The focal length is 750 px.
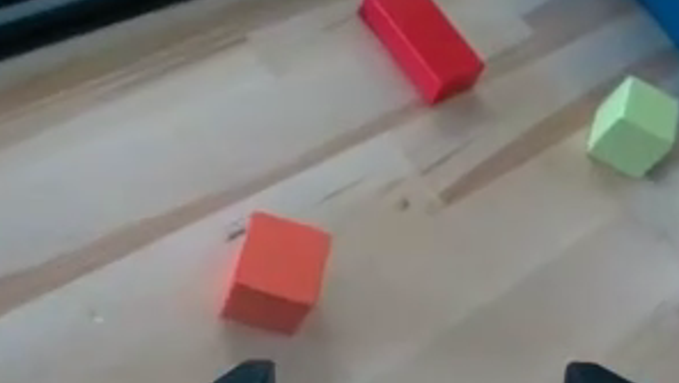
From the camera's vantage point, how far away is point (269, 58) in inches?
13.43

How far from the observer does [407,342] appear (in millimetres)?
288

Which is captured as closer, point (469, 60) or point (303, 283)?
point (303, 283)

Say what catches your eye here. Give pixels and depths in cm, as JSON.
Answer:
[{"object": "orange cube", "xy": [283, 274], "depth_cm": 25.5}]

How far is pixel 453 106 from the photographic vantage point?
0.36 meters

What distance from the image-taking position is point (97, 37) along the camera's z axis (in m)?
0.32

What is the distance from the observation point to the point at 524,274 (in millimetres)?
320

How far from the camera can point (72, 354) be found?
25.3 cm

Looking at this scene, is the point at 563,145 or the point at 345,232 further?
the point at 563,145

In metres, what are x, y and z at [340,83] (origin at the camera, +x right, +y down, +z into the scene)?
(0.001, -0.048, 0.346)

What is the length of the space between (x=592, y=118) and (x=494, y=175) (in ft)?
0.25

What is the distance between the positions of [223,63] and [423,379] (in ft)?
0.53

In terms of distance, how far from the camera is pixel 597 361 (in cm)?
30.8

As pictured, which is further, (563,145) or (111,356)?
(563,145)

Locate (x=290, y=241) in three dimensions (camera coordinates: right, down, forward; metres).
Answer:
(-0.017, 0.018, 0.262)

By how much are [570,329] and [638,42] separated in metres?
0.19

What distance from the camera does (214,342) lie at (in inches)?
10.56

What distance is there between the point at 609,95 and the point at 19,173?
0.942ft
